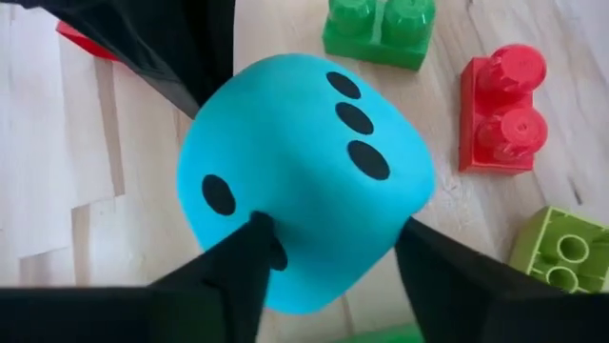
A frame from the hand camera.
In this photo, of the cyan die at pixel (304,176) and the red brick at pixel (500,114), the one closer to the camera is the cyan die.
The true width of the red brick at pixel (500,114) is forty millimetres.
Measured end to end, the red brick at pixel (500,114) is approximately sixty-three millimetres.
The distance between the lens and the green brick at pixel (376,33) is one hundred eighty-two millimetres.
